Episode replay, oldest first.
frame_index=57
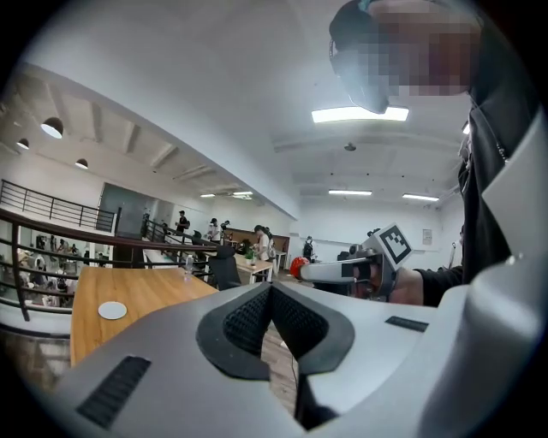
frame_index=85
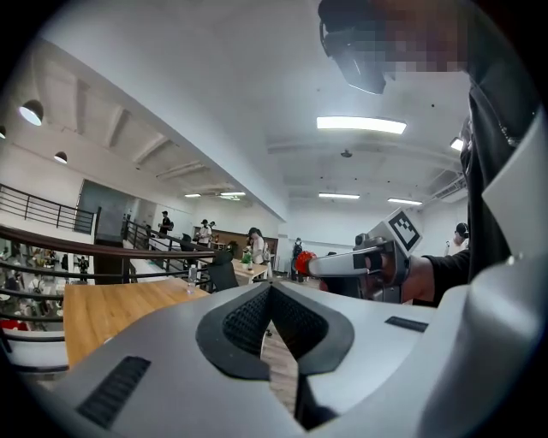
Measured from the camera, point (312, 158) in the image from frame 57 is 9.5 ft away.
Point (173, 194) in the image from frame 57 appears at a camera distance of 16.9 ft.
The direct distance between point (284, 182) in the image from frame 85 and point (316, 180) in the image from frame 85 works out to 3.3 ft.
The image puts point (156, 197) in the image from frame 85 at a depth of 14.4 ft.
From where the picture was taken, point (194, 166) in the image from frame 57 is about 13.7 ft away.
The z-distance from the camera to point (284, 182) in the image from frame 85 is 13.2 ft.
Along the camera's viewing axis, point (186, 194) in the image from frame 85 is 18.0 ft out.
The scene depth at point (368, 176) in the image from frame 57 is 9.6 ft.
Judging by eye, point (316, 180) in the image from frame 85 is 11.9 ft from the camera.
